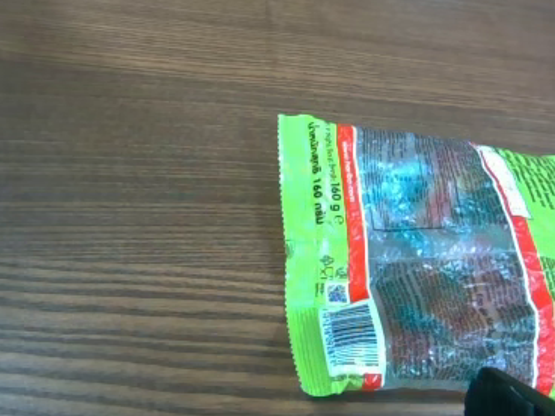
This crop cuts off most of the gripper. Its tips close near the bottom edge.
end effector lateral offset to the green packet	10.9 cm right
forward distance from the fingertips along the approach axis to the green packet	11.2 cm
